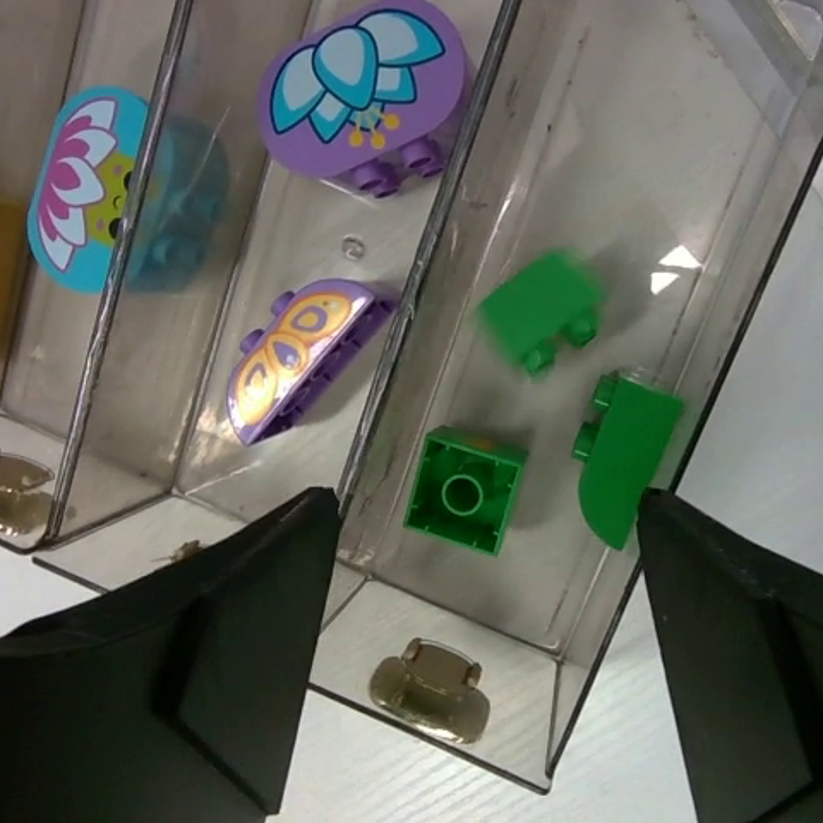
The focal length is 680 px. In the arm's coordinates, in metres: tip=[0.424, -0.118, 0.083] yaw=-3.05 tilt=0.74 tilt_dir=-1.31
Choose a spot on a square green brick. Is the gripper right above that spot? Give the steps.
Square green brick: at (465, 491)
Going straight down, the gripper lands at: (518, 449)
Gap right in the picture ≈ -0.017 m
Gap up in the picture ≈ -0.013 m
Picture right, in the arm's axes = (cos(yaw), sin(yaw)) = (cos(-3.05), sin(-3.05)) = (-0.996, -0.091)
Picture up, in the arm's axes = (-sin(yaw), cos(yaw)) = (0.091, -0.996)
Move = gap right × picture right + gap up × picture up = -0.017 × (-0.996, -0.091) + (-0.013) × (0.091, -0.996) = (0.016, 0.014) m
Target = tip + move = (0.424, -0.118) + (0.016, 0.014) = (0.440, -0.104) m
Length of the move = √(0.016² + 0.014²) = 0.021 m
Lined up (within 0.02 m)? 0.021 ≥ 0.02, so no
